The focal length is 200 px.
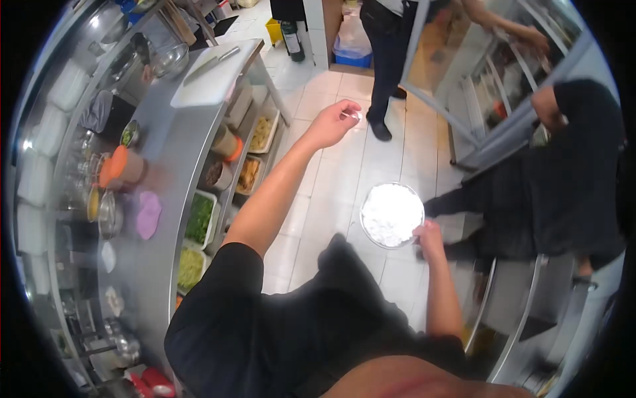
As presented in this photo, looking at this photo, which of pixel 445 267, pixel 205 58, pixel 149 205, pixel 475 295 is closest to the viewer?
pixel 445 267

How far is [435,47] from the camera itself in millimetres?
1529

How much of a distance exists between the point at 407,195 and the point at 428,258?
16.7 centimetres

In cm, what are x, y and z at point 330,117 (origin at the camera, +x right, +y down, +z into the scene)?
(1.7, -14.0, 37.0)

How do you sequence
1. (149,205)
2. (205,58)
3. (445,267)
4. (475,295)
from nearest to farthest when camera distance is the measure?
1. (445,267)
2. (149,205)
3. (205,58)
4. (475,295)

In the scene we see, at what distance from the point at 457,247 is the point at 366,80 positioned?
1.547m

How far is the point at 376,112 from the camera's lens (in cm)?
135.8

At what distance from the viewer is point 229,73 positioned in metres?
0.669

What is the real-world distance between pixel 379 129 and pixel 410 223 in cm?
110.6

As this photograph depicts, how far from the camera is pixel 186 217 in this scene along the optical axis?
1.985 ft

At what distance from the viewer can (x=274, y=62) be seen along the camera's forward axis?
174.9 cm

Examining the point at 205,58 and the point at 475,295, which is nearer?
the point at 205,58

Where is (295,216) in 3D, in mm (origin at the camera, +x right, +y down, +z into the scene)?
(-175, 171, 1397)

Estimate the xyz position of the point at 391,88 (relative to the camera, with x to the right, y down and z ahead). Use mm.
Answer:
(435, -645, 1102)

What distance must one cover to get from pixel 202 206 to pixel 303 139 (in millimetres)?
773

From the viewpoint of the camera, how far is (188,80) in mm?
684

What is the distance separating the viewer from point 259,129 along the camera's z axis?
4.417 feet

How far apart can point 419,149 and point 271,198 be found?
4.731 feet

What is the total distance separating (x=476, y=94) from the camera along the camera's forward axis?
98.1 centimetres

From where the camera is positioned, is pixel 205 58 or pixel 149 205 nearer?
pixel 149 205

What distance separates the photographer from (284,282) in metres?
1.256

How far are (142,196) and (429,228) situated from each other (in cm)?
99.9
